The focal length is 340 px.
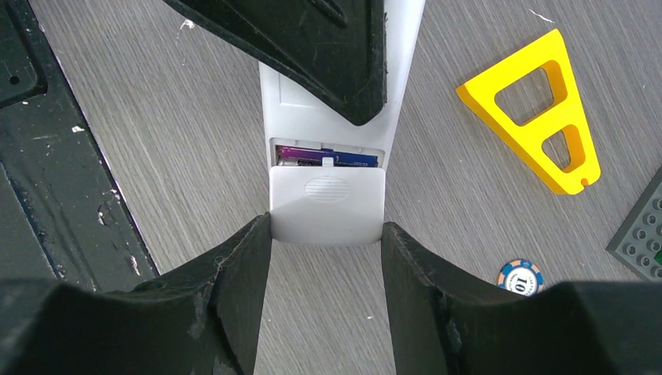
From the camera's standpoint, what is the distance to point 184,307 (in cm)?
6.1

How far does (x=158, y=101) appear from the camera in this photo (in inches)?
9.98

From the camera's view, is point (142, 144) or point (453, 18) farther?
point (453, 18)

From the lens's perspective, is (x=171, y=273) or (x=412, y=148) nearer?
(x=171, y=273)

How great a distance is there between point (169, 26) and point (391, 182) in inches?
8.24

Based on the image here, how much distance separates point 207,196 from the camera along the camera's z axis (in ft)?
0.837

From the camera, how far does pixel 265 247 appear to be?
0.441 ft

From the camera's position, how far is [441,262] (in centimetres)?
9.6

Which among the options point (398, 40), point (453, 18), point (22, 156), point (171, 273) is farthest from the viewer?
point (453, 18)

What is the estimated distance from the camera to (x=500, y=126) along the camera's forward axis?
0.268 m

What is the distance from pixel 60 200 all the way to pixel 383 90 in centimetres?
25.5

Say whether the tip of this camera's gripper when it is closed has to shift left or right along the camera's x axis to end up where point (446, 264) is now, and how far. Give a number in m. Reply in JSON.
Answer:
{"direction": "right", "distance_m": 0.035}

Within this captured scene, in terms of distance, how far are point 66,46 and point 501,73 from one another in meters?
0.332

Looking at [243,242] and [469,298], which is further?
[243,242]

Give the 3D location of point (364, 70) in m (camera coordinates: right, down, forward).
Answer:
(0.010, -0.037, 0.107)

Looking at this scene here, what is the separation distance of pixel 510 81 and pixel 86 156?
32.9cm

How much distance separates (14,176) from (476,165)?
0.350m

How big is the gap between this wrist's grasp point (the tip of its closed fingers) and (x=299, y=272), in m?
0.123

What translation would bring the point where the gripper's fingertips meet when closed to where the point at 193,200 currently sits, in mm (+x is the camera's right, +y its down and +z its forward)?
(-102, -8, 105)

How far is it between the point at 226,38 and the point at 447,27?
0.243m

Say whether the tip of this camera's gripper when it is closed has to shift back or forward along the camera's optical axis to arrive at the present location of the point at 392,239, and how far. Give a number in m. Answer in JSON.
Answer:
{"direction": "back", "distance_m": 0.029}

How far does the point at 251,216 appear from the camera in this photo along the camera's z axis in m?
0.258

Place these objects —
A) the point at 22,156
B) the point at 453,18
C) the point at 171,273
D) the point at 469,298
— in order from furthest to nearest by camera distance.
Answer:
the point at 453,18 > the point at 22,156 > the point at 171,273 > the point at 469,298

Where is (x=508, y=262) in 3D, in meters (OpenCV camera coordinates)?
(0.146, 0.061, 0.278)

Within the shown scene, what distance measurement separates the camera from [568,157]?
11.34 inches

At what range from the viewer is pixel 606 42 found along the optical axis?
0.970 feet

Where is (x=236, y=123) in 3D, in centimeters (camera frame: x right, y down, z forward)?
(-7.4, -5.0, 25.9)
